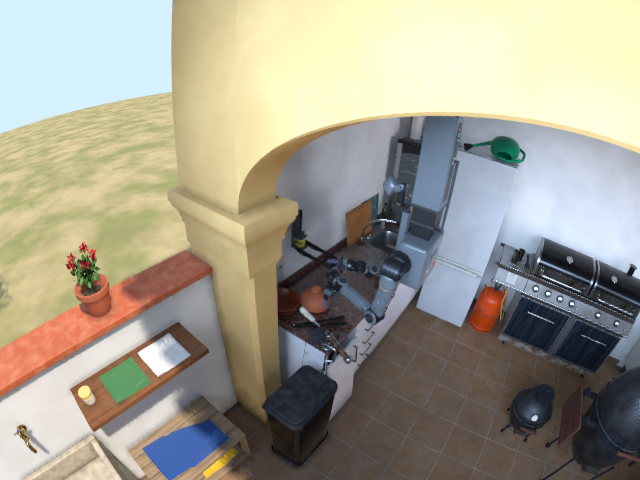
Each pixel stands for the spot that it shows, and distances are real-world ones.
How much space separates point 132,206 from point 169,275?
5.340 metres

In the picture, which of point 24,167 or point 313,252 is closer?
point 313,252

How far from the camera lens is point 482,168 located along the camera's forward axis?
2.432 meters

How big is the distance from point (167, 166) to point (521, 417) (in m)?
9.156

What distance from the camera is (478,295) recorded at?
3466mm

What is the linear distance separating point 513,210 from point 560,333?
4.481 ft

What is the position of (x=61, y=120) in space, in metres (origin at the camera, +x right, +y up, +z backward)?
(-23.069, 10.664, -20.483)

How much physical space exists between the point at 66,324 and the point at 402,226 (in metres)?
1.762

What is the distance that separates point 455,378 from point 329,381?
153.2 cm

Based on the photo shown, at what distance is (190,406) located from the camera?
5.885 feet

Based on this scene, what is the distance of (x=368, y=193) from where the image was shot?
2.941m

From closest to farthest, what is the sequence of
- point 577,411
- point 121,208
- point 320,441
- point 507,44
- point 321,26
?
point 507,44 → point 321,26 → point 577,411 → point 320,441 → point 121,208

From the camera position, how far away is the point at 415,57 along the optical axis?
64.9cm

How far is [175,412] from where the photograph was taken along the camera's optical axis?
1.732m

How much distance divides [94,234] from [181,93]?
4.938m

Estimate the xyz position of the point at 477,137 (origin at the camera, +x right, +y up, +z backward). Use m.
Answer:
(1.585, 1.032, -2.832)

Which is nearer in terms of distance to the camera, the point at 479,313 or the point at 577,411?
the point at 577,411

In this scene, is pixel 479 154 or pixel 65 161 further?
pixel 65 161

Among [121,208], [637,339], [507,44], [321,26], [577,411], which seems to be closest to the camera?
[507,44]

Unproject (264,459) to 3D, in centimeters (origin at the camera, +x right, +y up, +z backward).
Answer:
(-40.2, -158.9, -190.8)

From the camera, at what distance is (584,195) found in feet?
7.648

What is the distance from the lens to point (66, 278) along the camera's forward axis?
364.6 centimetres

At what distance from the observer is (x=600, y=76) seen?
16.18 inches
